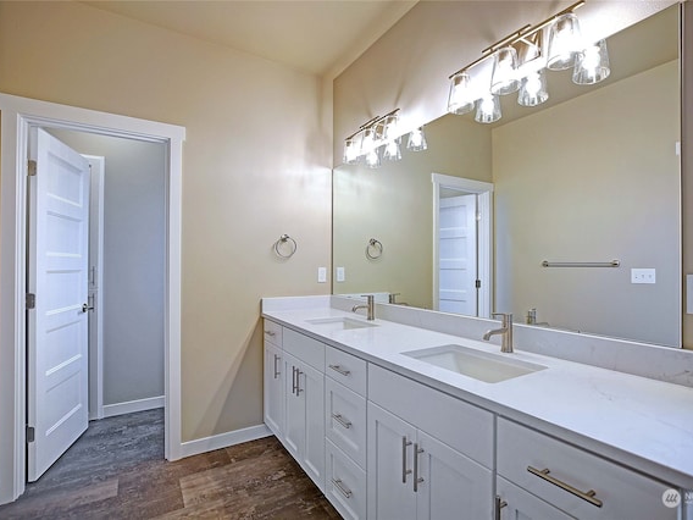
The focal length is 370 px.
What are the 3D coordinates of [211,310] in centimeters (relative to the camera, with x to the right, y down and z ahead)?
(-89, 34, 252)

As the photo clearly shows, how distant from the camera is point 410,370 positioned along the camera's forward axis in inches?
48.1

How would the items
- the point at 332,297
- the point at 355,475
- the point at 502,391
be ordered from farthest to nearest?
the point at 332,297, the point at 355,475, the point at 502,391

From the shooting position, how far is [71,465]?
7.60ft

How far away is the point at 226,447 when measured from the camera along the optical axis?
8.28ft

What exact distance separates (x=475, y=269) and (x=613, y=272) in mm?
622

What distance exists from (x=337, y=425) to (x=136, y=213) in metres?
2.56

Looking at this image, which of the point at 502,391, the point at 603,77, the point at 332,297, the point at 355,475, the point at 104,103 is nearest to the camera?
the point at 502,391

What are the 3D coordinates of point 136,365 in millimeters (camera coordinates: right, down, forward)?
(-1747, 880, 3170)

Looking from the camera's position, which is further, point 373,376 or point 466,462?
point 373,376

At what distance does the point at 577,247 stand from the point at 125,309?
327cm

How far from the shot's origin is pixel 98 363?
9.73ft

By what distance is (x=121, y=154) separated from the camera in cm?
311

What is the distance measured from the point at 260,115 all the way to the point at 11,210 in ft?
5.01

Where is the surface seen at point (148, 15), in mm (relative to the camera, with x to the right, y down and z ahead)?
(-1173, -1453, 2257)

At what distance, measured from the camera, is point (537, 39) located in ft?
4.73

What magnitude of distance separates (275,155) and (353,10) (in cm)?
106

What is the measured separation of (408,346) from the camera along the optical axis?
1584 millimetres

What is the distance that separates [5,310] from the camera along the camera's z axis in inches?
78.3

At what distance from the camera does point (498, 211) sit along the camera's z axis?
66.2 inches

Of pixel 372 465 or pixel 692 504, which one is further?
pixel 372 465

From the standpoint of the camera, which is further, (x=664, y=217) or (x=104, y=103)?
(x=104, y=103)

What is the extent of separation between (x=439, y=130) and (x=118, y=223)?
2657mm
